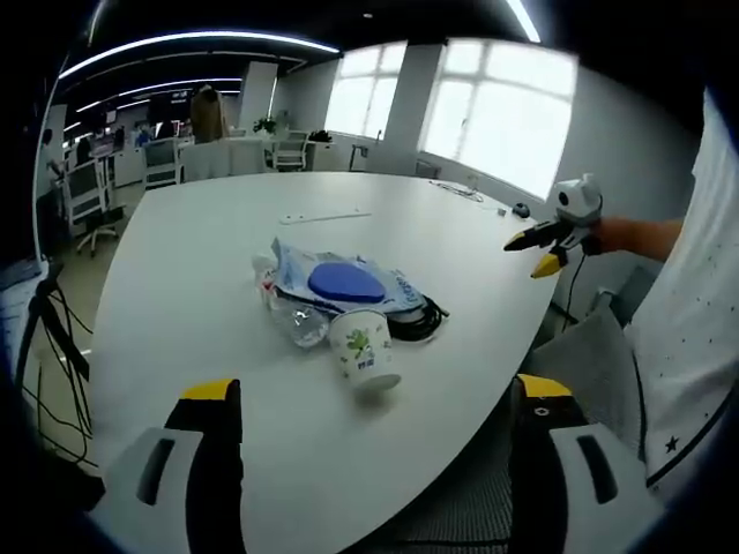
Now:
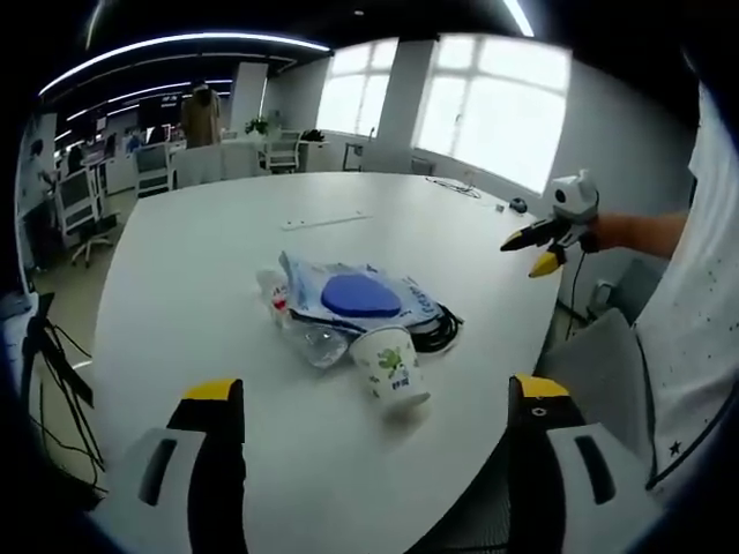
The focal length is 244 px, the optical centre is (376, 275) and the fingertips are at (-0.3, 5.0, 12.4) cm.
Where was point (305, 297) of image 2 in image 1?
[292, 278]
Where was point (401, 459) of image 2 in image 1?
[370, 441]
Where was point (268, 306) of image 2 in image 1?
[259, 288]
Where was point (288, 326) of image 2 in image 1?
[276, 306]
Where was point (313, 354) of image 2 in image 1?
[297, 334]
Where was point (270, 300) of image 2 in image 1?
[261, 283]
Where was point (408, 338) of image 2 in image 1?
[382, 321]
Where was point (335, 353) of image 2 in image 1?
[317, 334]
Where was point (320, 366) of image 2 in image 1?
[303, 345]
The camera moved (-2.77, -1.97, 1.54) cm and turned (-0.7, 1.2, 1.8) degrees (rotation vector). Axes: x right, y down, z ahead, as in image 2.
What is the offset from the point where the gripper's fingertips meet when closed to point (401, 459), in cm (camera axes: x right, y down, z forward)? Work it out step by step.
Match in image 1: (370, 441)
Lens distortion: too large to triangulate
Depth ≈ 19.0 cm
Right of the camera ≈ 2.4 cm
Down from the camera ≈ 18.4 cm
From the fingertips = (right, down, depth) - fingertips = (2.4, 18.4, 19.0) - (-0.3, 5.0, 12.4) = (2.7, 13.4, 6.6) cm
Would the fingertips close on that exact spot? no
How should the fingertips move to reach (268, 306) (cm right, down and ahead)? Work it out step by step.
Match in image 1: (259, 288)
Lens distortion: small
Corrected for the turn = (259, 288) rotated by (0.7, -1.2, -1.8) degrees = (253, 289)
Disparity in y = 289 - 306 = -17 px
Pixels from centre = 289 - 275 = 14 px
Depth = (focal length · move down - pixels from centre · move ahead) / disparity = (244 · (-1.97) - 14 · 1.54) / (-17) = (-480.68 - 21.56) / (-17) = -502.24 / (-17) = 29.5 cm
Right of the camera ≈ -14.2 cm
Down from the camera ≈ 4.1 cm
From the fingertips = (right, down, depth) - fingertips = (-14.2, 4.1, 29.5) - (-0.3, 5.0, 12.4) = (-13.9, -0.9, 17.1) cm
Would the fingertips close on that exact spot? no
